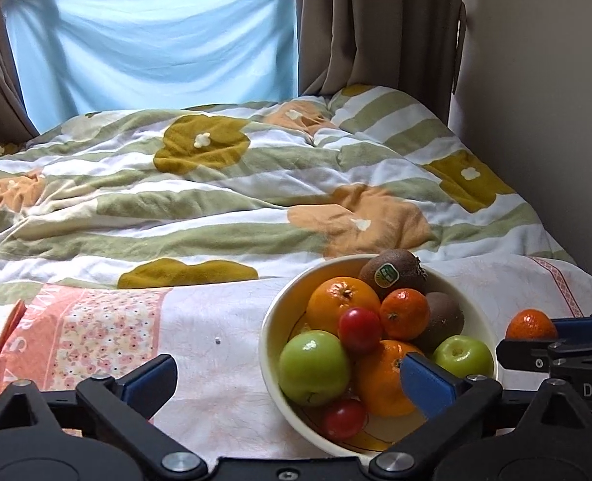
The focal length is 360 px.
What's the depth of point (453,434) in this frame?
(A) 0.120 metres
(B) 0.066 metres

(B) 0.066 metres

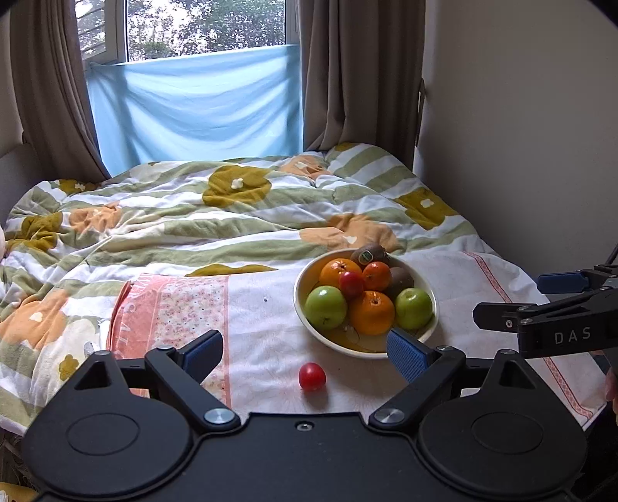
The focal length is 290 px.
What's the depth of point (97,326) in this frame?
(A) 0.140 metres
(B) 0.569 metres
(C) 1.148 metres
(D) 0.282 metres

(B) 0.569 metres

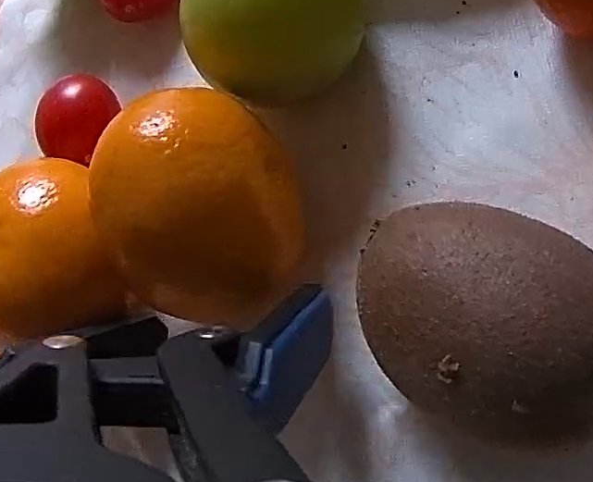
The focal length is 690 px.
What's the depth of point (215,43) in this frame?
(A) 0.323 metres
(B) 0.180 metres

(B) 0.180 metres

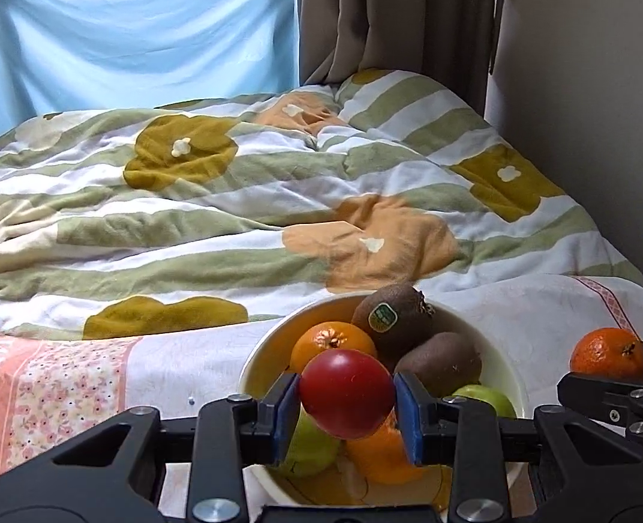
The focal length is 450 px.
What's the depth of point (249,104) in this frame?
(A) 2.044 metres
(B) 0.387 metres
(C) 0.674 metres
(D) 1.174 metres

(D) 1.174 metres

